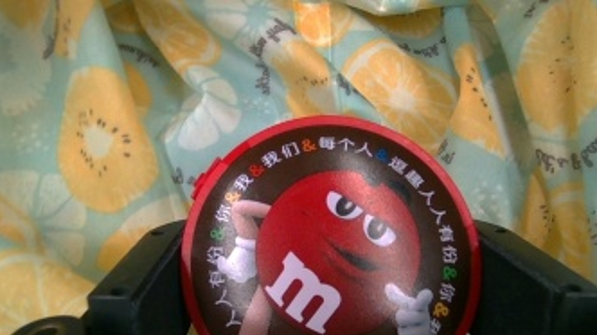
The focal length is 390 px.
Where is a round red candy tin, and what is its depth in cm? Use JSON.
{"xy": [329, 256], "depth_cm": 8.2}
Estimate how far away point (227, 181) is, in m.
0.083
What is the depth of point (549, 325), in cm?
6.7
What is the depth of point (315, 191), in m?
0.083
